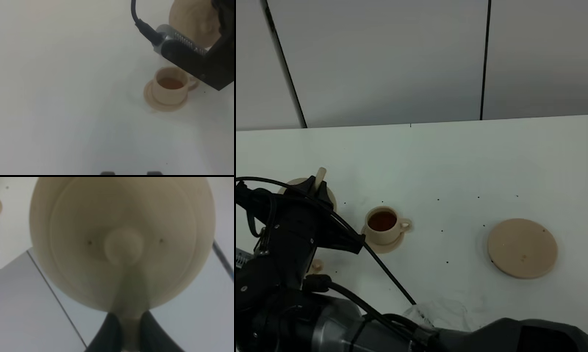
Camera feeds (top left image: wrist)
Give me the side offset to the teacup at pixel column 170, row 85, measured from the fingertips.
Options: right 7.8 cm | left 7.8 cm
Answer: right 7.8 cm
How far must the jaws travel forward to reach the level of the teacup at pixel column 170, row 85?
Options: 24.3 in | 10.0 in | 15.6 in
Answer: 10.0 in
